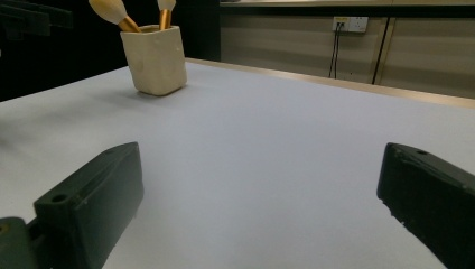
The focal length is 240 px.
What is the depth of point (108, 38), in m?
0.881
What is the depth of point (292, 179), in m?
0.236
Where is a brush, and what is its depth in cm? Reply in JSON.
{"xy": [111, 12], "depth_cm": 37.8}
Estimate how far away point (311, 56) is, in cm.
146.9
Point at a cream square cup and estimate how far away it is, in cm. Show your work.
Position in the image: (152, 46)
Opposite edges: (129, 66), (182, 53)
Size in the image = √((182 - 129)² + (66 - 53)²) = 55 px
Real size ≈ 9.6 cm
Depth = focal length × real size / size in the image = 240 × 9.6 / 55 = 41.9 cm
